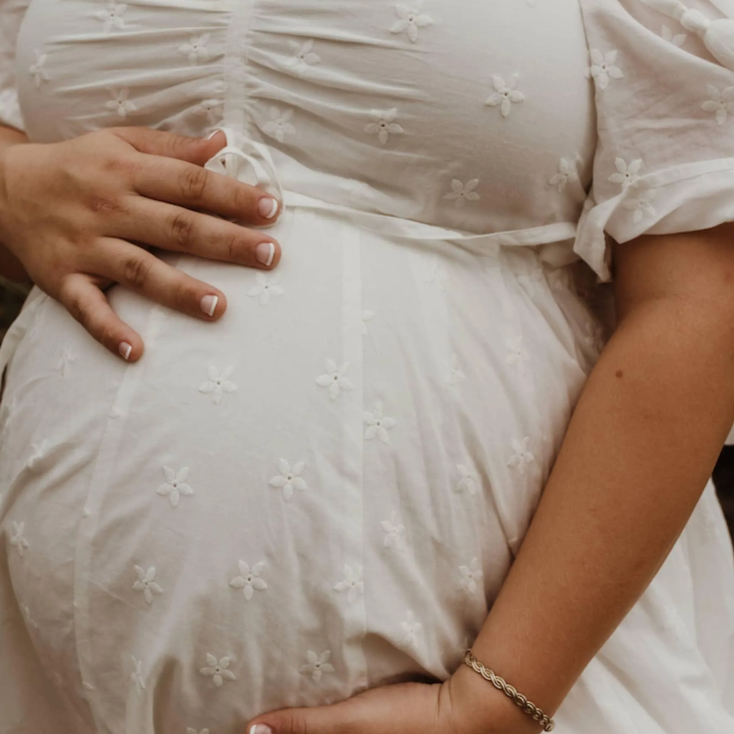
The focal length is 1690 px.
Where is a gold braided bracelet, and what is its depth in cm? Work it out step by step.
Location: (510, 692)
Edge pixels: (465, 656), (553, 727)
Apparent span = √((553 − 465)² + (727 − 656)²) = 113 px
Physical span ≈ 5.5 cm
Depth = focal length × physical span ÷ apparent span = 1690 × 5.5 ÷ 113 = 82.3 cm
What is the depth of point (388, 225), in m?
0.83
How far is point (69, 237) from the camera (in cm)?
89.8
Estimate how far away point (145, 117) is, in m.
0.89
